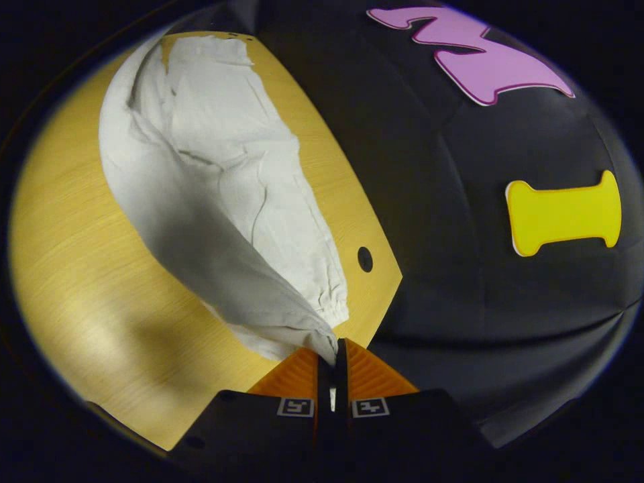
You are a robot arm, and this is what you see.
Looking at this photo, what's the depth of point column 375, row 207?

Around 53 cm.

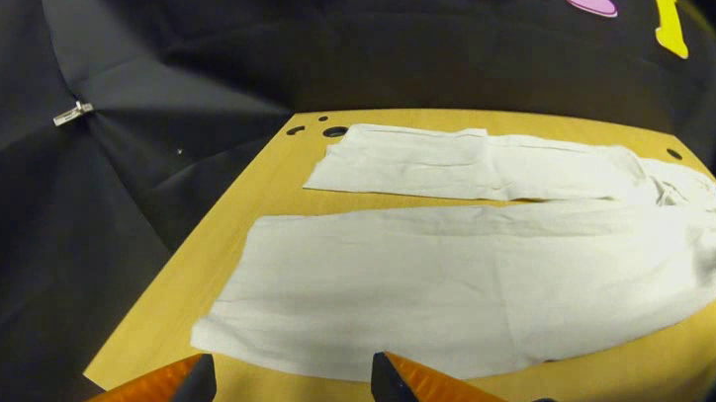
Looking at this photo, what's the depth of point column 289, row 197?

Around 49 cm.

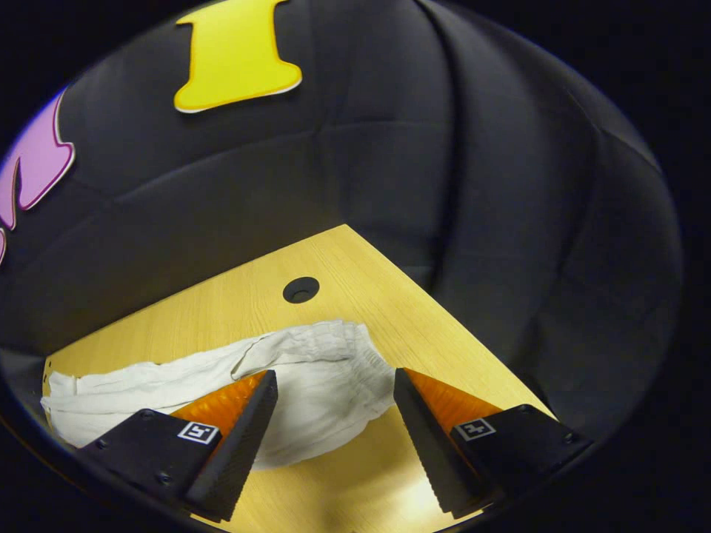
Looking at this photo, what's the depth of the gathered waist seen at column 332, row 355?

Around 21 cm.

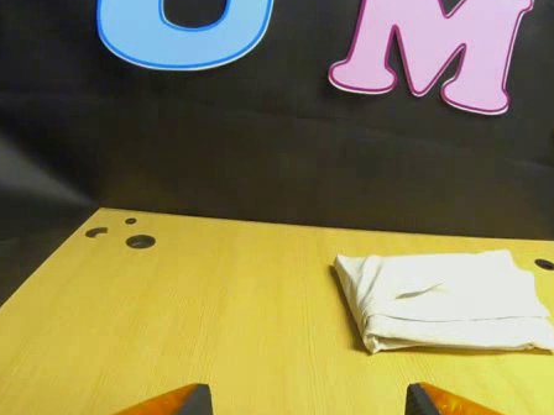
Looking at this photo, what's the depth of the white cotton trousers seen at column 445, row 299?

Around 55 cm.

